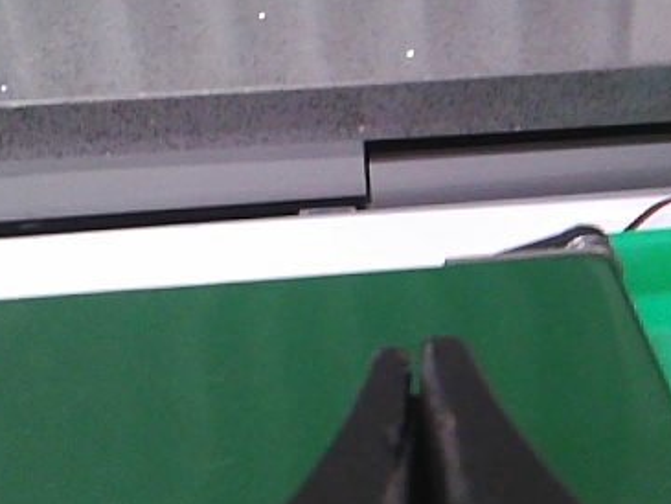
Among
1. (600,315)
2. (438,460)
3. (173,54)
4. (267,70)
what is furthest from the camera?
(173,54)

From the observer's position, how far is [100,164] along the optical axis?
1.948ft

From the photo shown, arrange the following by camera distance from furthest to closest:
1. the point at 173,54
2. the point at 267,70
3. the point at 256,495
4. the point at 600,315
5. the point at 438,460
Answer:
1. the point at 173,54
2. the point at 267,70
3. the point at 600,315
4. the point at 256,495
5. the point at 438,460

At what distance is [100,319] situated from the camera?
40.0 centimetres

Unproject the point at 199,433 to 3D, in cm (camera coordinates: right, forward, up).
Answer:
(-4.8, 33.5, -6.3)

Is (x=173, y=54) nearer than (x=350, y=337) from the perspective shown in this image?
No

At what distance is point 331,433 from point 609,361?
0.108m

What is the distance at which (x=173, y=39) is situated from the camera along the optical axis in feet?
2.136

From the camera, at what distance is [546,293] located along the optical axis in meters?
0.383

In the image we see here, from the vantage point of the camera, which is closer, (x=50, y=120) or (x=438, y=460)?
(x=438, y=460)

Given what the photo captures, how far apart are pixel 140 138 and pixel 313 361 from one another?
0.259m

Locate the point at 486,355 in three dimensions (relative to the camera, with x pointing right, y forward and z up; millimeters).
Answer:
(58, 352, -40)

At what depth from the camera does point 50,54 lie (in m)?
0.638

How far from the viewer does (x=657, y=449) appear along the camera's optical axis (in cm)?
30.1

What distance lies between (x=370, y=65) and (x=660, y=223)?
0.678 ft

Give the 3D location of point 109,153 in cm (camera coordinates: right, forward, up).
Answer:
(-14.0, 57.3, 6.2)

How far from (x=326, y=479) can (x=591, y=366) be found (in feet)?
0.902

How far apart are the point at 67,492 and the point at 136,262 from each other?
274 mm

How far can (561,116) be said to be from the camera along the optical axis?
1.810ft

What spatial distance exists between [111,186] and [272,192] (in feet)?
0.341

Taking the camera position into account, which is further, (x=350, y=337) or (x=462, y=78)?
(x=462, y=78)

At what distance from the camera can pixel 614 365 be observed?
33.9 centimetres

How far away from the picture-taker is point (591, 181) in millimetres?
598
